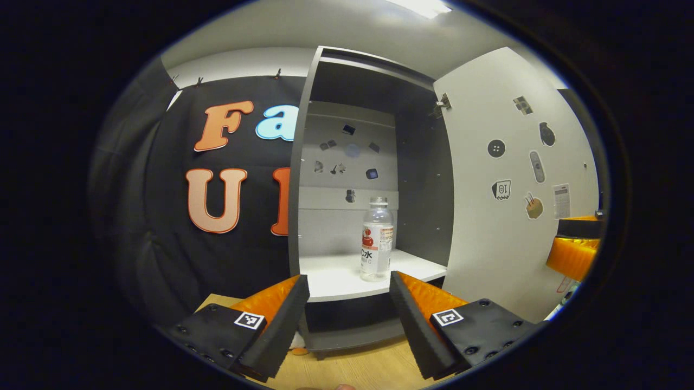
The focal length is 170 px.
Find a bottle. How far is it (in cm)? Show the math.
Pixel: (377, 231)
Edges: (361, 238), (392, 239)
Size in pixels = √((392 - 361)² + (239 - 238)²) = 31 px
Physical size ≈ 6.2 cm
Distance from the camera = focal length × physical size / size in pixels = 170 × 6.2 / 31 = 34.0 cm
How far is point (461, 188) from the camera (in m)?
0.33
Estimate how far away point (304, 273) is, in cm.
36.9
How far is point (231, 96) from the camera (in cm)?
63.9
